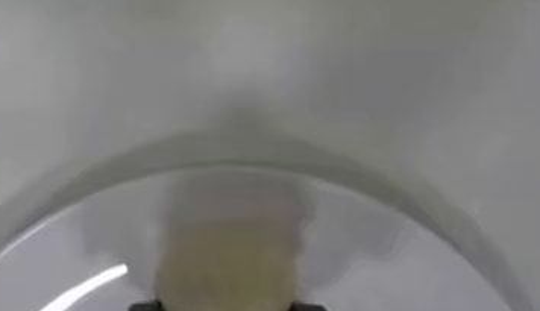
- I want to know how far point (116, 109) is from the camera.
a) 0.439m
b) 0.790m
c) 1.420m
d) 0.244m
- d
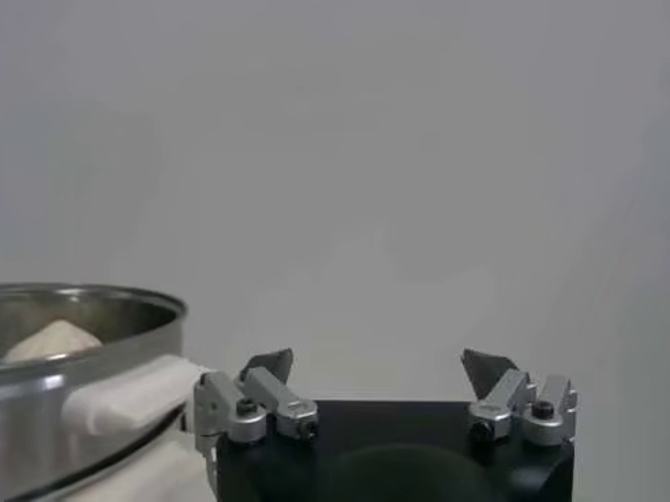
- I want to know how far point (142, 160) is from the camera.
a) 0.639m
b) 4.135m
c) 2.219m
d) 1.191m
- a
